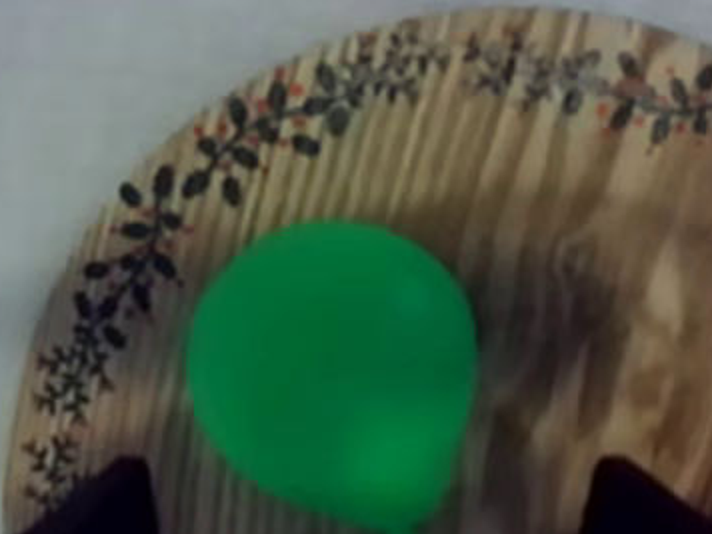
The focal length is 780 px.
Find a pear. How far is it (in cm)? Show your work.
Position in the image: (333, 389)
Endpoints: (194, 310), (468, 418)
Size in pixels = sqrt((468 - 194)^2 + (418 - 310)^2) = 295 px
Real size ≈ 6.7 cm
Depth = focal length * real size / size in pixels = 780 * 6.7 / 295 = 17.7 cm
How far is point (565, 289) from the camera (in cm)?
21.6
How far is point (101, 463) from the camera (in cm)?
22.3
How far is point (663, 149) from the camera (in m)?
0.204
